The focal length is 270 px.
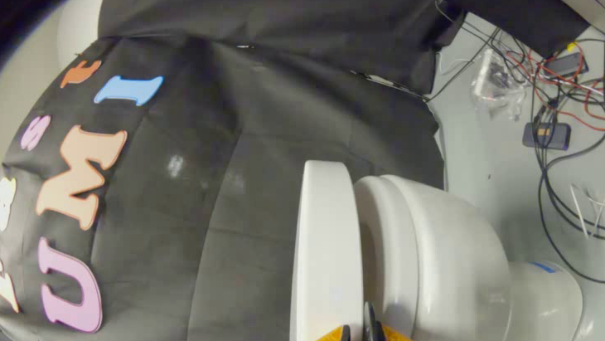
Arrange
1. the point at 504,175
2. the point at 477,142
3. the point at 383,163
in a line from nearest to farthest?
1. the point at 504,175
2. the point at 477,142
3. the point at 383,163

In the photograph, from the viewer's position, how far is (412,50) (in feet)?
3.292

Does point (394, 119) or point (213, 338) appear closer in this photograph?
point (213, 338)

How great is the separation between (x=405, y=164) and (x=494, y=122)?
14.22 inches

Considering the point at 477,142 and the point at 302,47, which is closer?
the point at 477,142

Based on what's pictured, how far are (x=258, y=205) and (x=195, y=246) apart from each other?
23.5 cm

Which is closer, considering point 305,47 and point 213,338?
point 213,338

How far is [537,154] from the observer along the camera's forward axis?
0.429m

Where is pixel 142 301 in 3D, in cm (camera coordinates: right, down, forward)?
(-49.8, 38.4, 60.3)

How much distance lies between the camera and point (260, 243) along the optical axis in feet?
2.457

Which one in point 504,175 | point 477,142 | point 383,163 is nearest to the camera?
point 504,175

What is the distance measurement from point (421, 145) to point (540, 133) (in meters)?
0.543

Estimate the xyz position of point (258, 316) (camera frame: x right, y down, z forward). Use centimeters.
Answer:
(-14.6, 45.2, 65.1)

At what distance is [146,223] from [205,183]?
0.762 feet

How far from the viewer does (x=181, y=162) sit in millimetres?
821

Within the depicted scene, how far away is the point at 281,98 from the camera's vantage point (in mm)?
962

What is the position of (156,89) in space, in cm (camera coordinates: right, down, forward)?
(-58.3, -39.1, 90.8)

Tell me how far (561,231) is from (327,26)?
1.032 m

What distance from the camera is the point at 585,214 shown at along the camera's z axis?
265 millimetres

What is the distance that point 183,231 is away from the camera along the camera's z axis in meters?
0.737

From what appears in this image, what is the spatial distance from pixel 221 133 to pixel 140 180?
318 millimetres

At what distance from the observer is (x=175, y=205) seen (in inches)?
29.96

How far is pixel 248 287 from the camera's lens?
0.687 m
